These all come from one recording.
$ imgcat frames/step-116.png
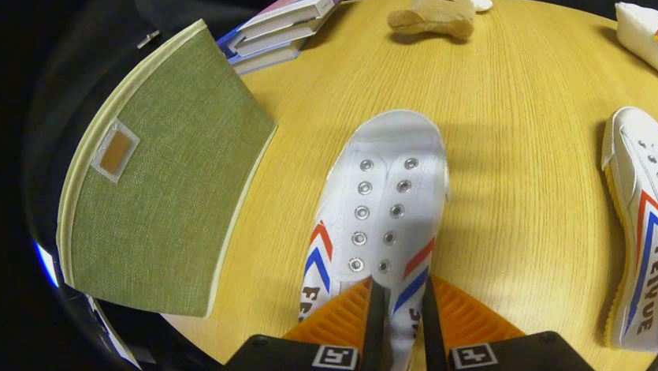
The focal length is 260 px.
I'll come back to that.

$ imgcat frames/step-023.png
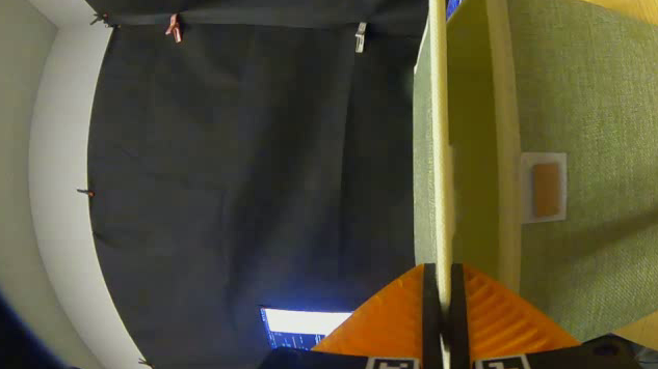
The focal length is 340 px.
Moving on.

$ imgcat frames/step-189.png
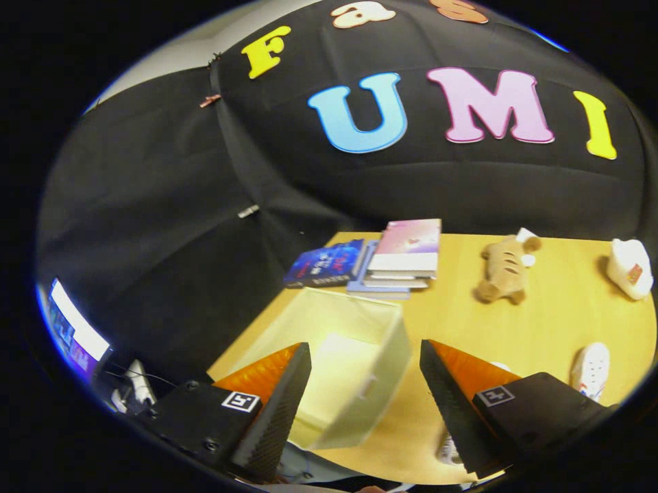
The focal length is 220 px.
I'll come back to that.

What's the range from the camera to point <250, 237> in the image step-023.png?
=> about 118.1 cm
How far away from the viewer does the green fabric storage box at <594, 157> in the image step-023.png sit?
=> about 13.9 cm
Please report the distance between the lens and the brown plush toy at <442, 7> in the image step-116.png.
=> about 24.5 cm
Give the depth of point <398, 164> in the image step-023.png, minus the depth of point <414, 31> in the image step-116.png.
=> 79.3 cm
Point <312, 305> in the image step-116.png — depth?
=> about 14.3 cm
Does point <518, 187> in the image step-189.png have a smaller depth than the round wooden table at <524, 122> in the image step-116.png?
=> nope
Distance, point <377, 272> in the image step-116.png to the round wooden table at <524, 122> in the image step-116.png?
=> about 20.0 cm
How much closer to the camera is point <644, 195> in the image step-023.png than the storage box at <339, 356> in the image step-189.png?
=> 26.5 cm
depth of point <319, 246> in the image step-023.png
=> about 114.4 cm
